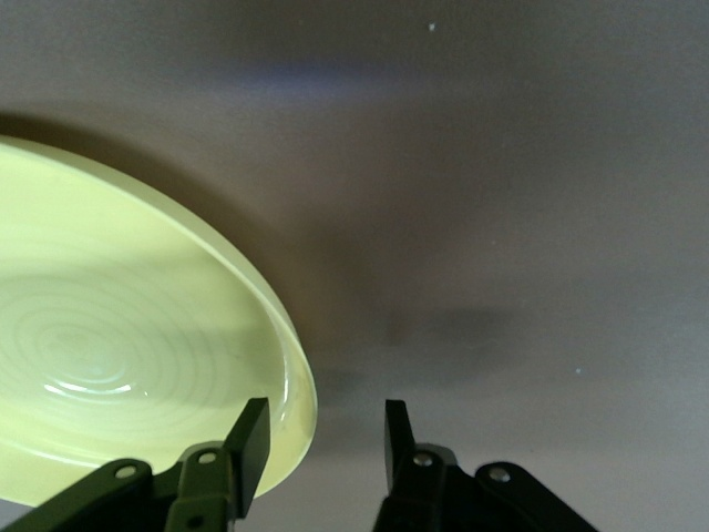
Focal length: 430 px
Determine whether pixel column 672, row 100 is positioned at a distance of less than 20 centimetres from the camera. yes
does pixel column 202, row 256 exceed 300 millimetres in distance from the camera no
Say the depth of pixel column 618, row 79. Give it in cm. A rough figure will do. 10 centimetres
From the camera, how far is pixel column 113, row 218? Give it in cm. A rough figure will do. 13 centimetres
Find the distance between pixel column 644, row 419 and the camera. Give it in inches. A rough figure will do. 7 inches
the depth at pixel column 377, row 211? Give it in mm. 126 millimetres
